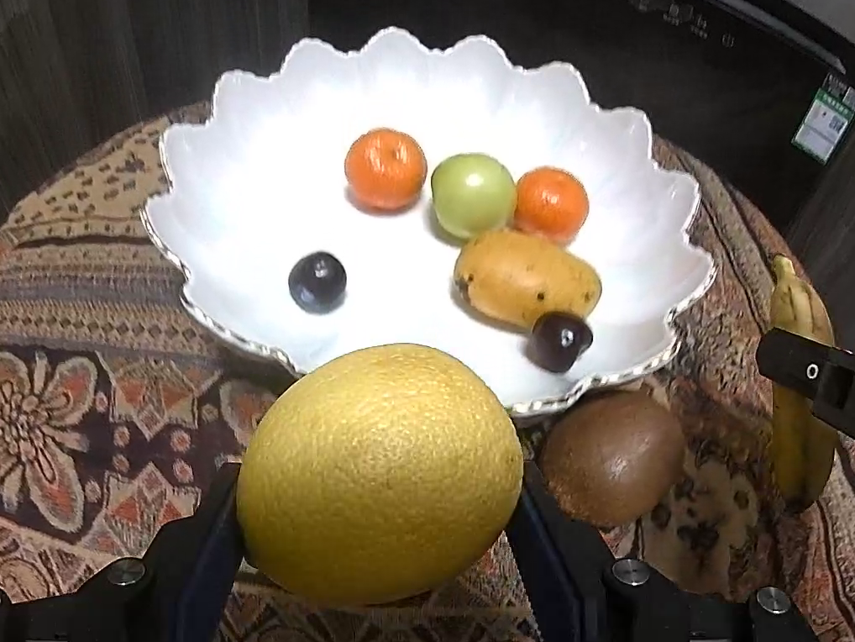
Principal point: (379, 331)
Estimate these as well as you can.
Express the location of the brown kiwi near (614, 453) relative to the camera as a 3D vector in cm, with the axes being x right, y down, z forward.
(9.2, 4.4, 18.2)
